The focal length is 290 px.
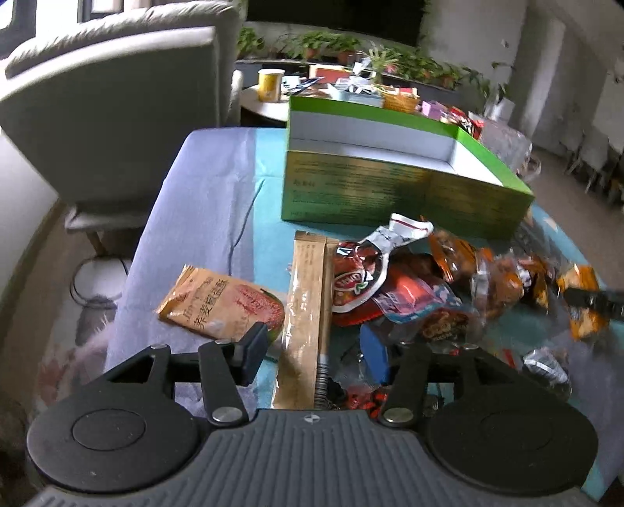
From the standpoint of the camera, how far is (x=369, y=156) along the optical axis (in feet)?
1.280

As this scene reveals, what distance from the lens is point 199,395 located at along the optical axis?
0.460 ft

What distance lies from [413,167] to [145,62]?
1.564 feet

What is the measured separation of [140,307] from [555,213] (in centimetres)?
270.2

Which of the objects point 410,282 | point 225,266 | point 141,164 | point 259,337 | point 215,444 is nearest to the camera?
point 215,444

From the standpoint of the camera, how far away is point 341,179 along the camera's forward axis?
23.0 centimetres

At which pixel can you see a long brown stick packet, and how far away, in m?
(308,296), 0.151 m

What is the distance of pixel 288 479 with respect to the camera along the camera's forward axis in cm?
4.1

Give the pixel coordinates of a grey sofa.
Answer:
(117, 117)

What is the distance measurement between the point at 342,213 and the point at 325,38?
2452 millimetres

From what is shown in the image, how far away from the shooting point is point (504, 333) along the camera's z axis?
7.72 inches

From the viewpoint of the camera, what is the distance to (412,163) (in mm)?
401

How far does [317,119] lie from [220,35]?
1.123 ft

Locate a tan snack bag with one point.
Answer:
(222,304)

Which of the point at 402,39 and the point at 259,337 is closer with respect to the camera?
the point at 259,337

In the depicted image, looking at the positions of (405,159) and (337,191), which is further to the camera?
(405,159)

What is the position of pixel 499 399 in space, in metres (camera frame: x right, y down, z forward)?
(0.048, 0.036, 0.058)

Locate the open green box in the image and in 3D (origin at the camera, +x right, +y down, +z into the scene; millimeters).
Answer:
[390, 195], at (68, -57, 241)

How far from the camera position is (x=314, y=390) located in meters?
0.120

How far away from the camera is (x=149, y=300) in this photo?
17.9cm

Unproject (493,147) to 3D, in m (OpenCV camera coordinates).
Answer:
(0.275, -0.173, 0.355)
